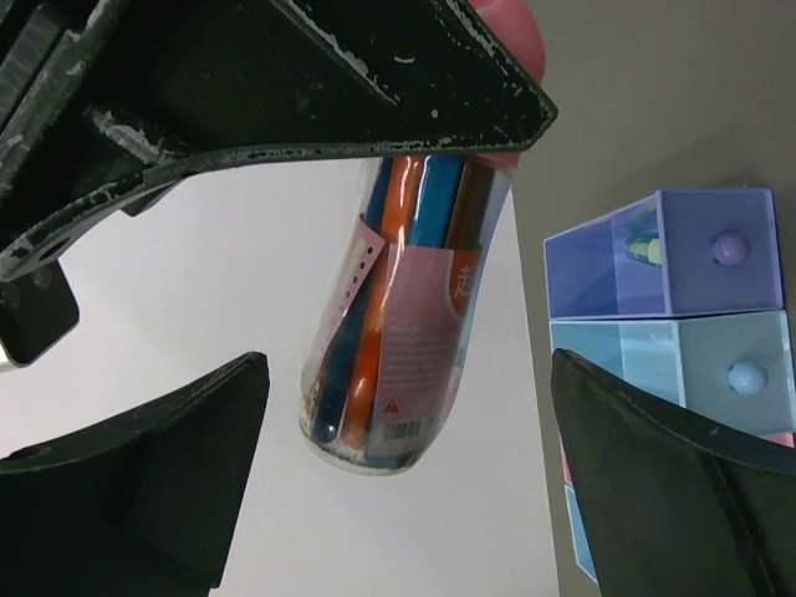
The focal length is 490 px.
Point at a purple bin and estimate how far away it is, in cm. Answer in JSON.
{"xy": [684, 251], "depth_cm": 27.9}
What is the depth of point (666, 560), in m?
0.080
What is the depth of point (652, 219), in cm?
36.0
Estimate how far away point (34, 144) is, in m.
0.083
